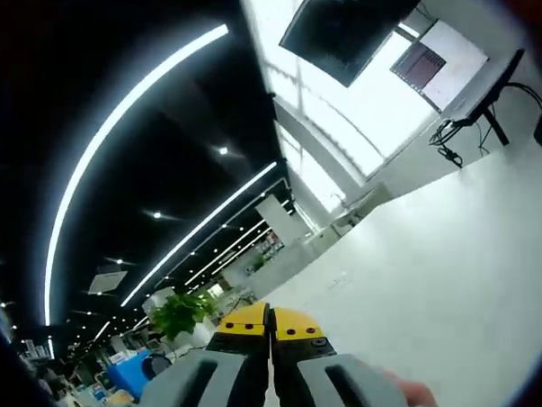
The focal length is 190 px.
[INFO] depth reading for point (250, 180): 4.18 metres
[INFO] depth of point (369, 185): 1.80 metres
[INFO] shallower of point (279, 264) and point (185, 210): point (279, 264)
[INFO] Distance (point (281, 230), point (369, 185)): 3.52 metres
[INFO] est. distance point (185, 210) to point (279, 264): 2.95 metres
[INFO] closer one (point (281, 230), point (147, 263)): point (147, 263)
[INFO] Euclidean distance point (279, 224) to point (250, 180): 1.61 metres
